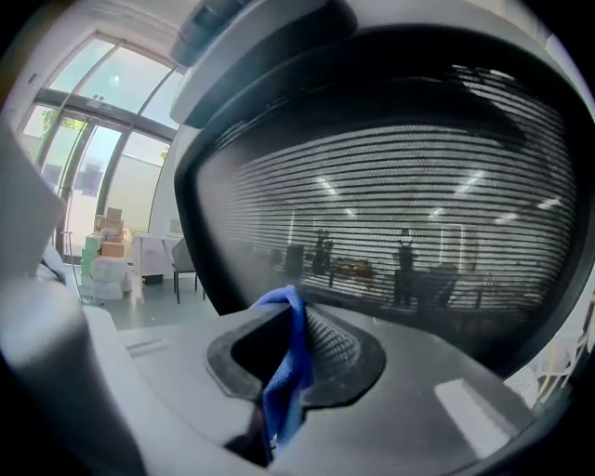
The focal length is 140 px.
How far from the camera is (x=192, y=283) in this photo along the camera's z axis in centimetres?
185.5

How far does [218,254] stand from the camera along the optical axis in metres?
0.21

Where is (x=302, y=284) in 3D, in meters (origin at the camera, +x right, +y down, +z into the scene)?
(0.003, 0.050, 0.142)

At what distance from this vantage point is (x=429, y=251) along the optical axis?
0.250 feet

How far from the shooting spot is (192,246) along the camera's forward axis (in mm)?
212

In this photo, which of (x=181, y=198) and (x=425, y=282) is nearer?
(x=425, y=282)

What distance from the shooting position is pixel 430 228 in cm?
7.3

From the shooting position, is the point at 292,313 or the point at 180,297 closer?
the point at 292,313

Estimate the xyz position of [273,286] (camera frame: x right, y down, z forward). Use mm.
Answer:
(-32, 64, 167)

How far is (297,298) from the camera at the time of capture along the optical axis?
0.10 meters

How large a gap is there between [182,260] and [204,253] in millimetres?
1490

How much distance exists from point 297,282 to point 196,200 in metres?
0.20

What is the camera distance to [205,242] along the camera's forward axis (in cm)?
21.5

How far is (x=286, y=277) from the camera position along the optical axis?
151 mm

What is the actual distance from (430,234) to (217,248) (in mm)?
256

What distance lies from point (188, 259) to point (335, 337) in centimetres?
173.1

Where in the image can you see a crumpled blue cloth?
[284,366]

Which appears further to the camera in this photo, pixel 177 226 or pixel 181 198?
pixel 177 226
